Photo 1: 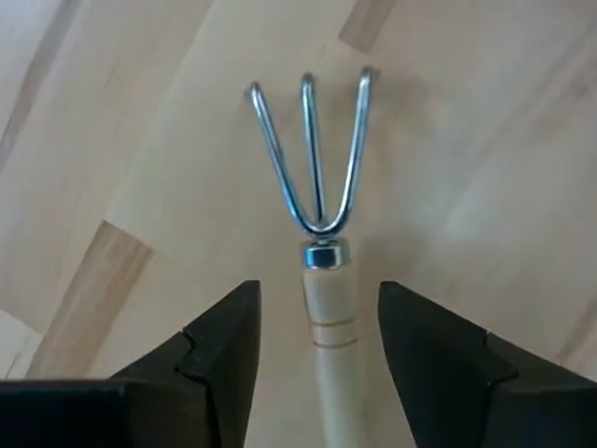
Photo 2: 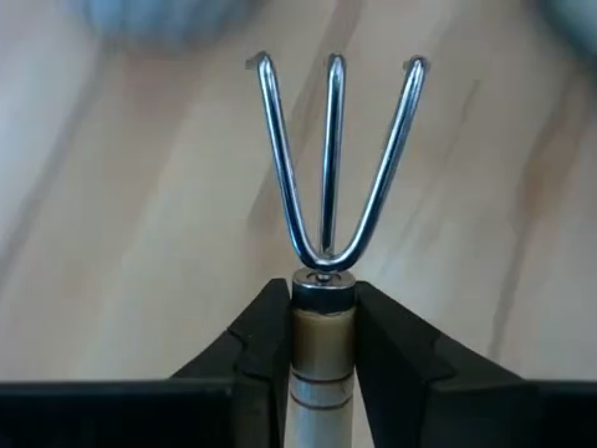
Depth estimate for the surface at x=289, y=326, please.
About 3.3 inches
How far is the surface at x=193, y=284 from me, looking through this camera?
About 6.6 inches
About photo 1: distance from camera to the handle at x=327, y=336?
About 4.9 inches
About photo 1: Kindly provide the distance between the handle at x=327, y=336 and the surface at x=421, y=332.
About 1.9 inches
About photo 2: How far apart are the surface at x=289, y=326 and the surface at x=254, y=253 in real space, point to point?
About 3.6 inches
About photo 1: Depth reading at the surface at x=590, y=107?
About 5.2 inches
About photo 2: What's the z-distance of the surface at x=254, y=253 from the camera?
About 6.7 inches
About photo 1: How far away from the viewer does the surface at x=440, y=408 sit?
About 2.9 inches
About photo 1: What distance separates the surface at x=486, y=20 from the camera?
About 5.2 inches
